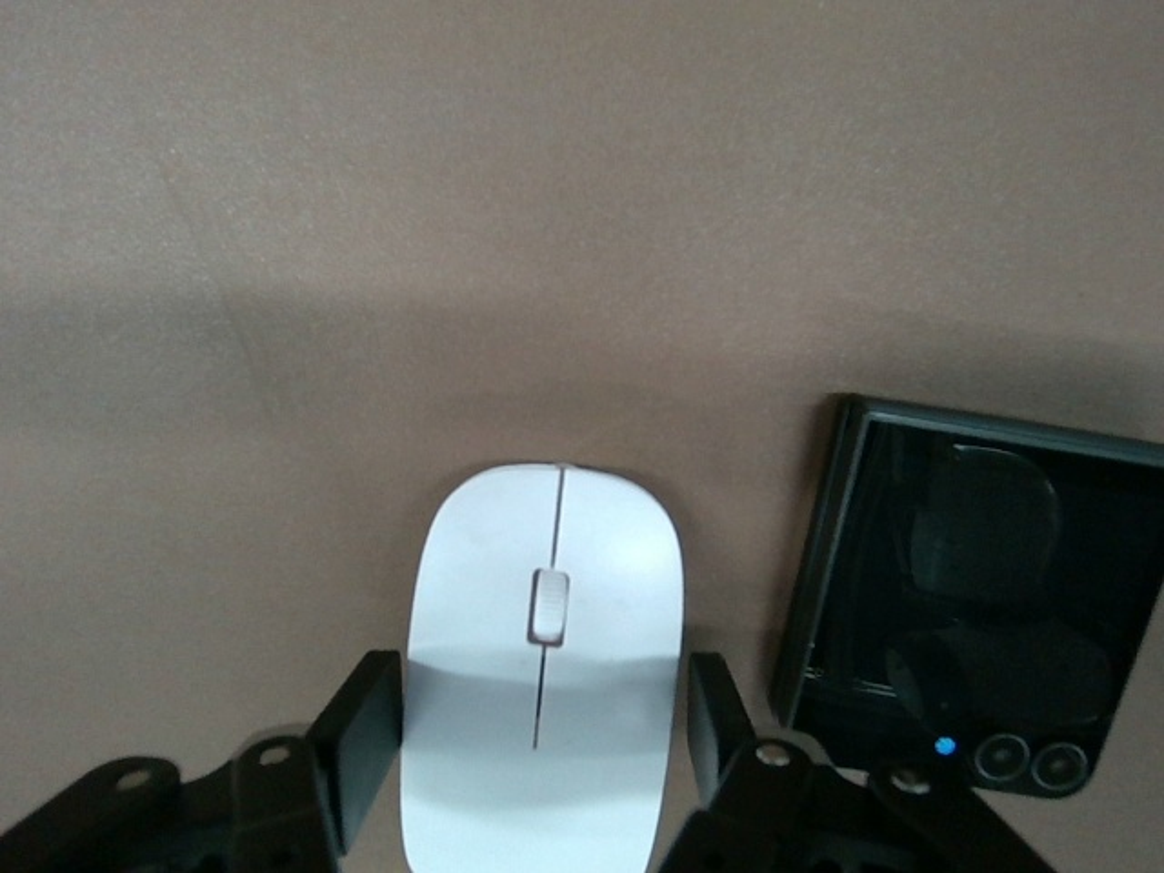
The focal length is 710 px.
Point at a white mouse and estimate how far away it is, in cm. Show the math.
Position in the image: (548, 608)
Edges: (408, 663), (675, 681)
Size in the image = √((675 − 408)² + (681 − 663)²) = 268 px
Actual size ≈ 5.6 cm
Distance from the camera = focal length × actual size / size in the image = 710 × 5.6 / 268 = 14.8 cm
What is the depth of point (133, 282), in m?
0.150
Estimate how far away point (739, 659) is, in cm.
16.6
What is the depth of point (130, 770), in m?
0.106
